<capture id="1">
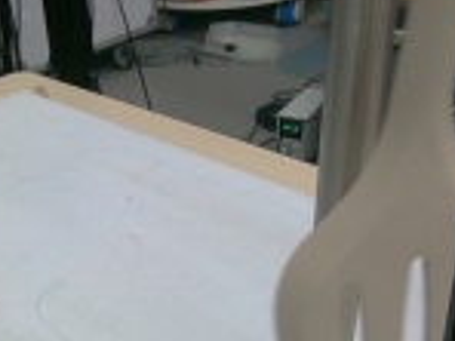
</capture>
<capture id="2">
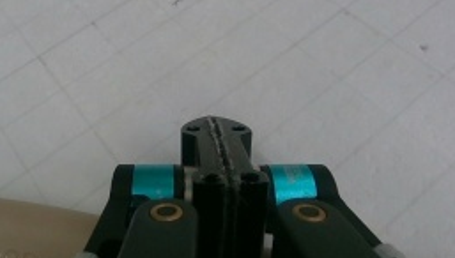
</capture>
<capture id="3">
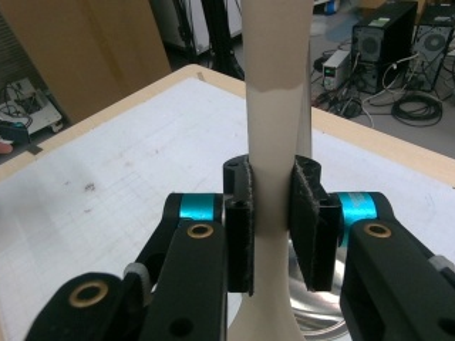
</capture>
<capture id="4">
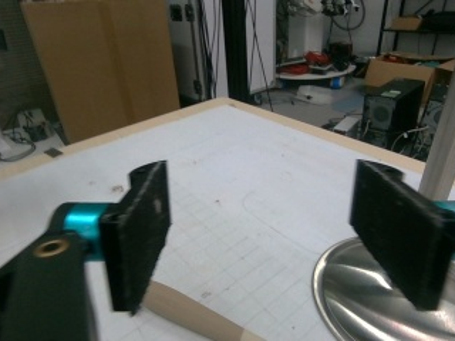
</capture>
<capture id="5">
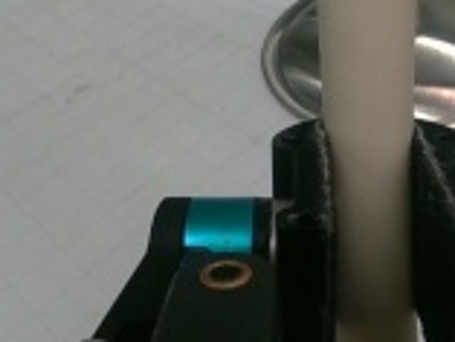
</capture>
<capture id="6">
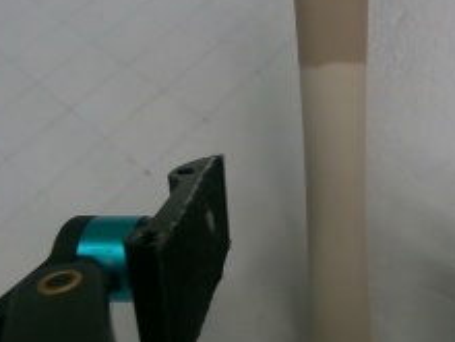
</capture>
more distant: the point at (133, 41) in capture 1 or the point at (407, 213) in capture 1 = point at (133, 41) in capture 1
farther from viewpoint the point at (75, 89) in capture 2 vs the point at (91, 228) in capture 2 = point at (75, 89) in capture 2
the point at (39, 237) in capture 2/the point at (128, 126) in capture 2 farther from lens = point at (128, 126) in capture 2
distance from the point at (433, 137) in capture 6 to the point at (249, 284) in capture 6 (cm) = 7
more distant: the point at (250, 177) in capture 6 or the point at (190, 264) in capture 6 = point at (250, 177) in capture 6
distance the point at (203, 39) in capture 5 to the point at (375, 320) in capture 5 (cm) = 28
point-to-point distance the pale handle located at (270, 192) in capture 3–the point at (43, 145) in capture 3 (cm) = 71
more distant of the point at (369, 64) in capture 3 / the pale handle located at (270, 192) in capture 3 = point at (369, 64) in capture 3
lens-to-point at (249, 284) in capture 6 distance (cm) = 11
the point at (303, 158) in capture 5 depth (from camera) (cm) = 9
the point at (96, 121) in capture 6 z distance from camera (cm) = 15
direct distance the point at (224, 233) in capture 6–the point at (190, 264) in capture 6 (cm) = 2
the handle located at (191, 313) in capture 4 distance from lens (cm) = 26
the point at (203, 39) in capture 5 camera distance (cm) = 36
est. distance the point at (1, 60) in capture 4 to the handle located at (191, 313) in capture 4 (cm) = 251
